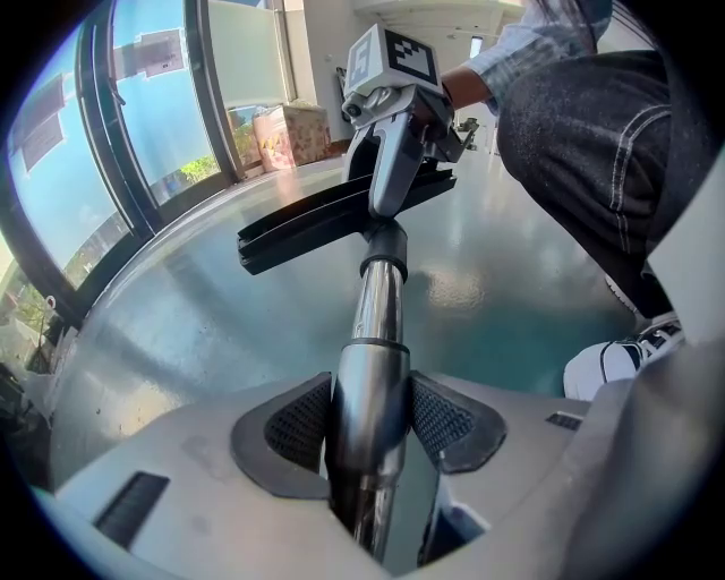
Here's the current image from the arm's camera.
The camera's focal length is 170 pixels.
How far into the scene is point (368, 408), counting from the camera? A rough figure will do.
about 7 cm
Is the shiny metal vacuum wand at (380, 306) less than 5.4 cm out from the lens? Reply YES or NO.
NO
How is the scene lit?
Bright daylight coming through the glass
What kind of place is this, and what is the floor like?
It is an indoor room with a smooth, glossy grey-green floor.
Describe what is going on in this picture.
A gripper in the foreground holds a shiny metal tube with a long black head at its far end, and a second gripper with a black-and-white marker is at that head. A person in dark trousers with light stitching is crouching on the right. Tall glass panels and a patterned box are on the left and in the background.
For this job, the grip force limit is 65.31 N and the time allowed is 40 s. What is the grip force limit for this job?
65.31 N
